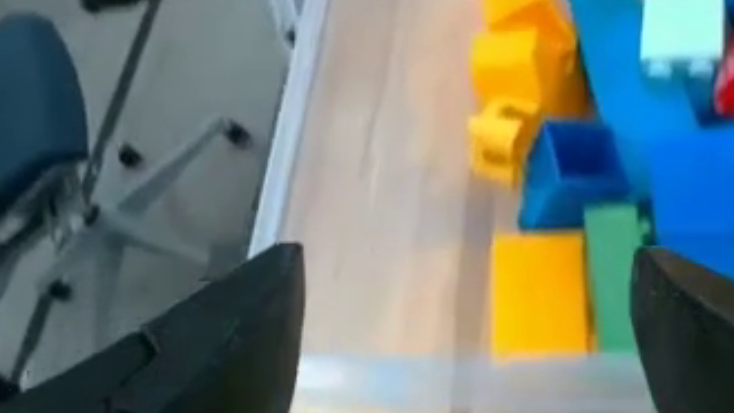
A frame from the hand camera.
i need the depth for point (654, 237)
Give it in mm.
262mm
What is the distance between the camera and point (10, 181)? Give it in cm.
122.6cm
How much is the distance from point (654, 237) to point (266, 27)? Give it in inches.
70.0in
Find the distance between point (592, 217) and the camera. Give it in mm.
265mm
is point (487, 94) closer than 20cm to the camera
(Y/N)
N
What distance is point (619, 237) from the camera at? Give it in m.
0.258m
